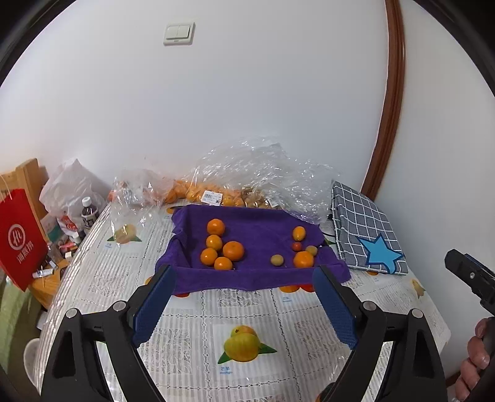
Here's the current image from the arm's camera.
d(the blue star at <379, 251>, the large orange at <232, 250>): 405 millimetres
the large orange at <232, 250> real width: 41 millimetres
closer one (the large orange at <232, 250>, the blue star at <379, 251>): The large orange
